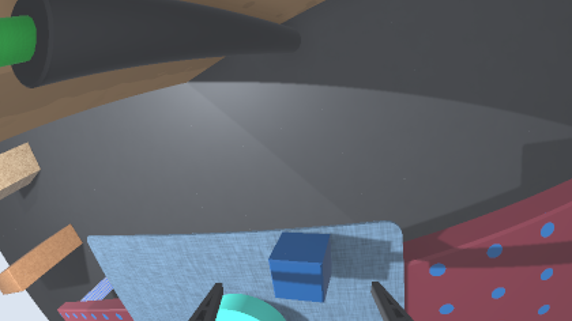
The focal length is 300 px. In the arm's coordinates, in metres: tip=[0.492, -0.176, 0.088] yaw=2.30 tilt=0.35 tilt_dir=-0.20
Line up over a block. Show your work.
Block: pixel (301, 267)
Going straight down, the gripper lands at: (301, 280)
Gap right in the image ~ -0.001 m
Gap up in the image ~ 0.010 m
Image right, in the arm's axes = (cos(yaw), sin(yaw)) = (cos(2.30), sin(2.30)) = (-0.666, 0.746)
Image up, in the arm's axes = (-sin(yaw), cos(yaw)) = (-0.746, -0.666)
Move = gap right * image right + gap up * image up = -0.001 * (-0.666, 0.746) + 0.010 * (-0.746, -0.666) = (-0.007, -0.007) m
Target = tip + move = (0.492, -0.176) + (-0.007, -0.007) = (0.485, -0.183) m
Distance to move = sqrt((-0.007)**2 + (-0.007)**2) = 0.010 m
Lined up already (within 0.02 m)? 0.010 < 0.02, so yes
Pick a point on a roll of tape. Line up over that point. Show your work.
Roll of tape: pixel (255, 320)
Going straight down, the gripper lands at: (301, 280)
Gap right in the image ~ -0.035 m
Gap up in the image ~ -0.063 m
Image right, in the arm's axes = (cos(yaw), sin(yaw)) = (cos(2.30), sin(2.30)) = (-0.666, 0.746)
Image up, in the arm's axes = (-sin(yaw), cos(yaw)) = (-0.746, -0.666)
Move = gap right * image right + gap up * image up = -0.035 * (-0.666, 0.746) + (-0.063) * (-0.746, -0.666) = (0.070, 0.016) m
Target = tip + move = (0.492, -0.176) + (0.070, 0.016) = (0.562, -0.160) m
Distance to move = sqrt(0.070**2 + 0.016**2) = 0.072 m
Lined up already (within 0.02 m)? 0.072 >= 0.02, so no
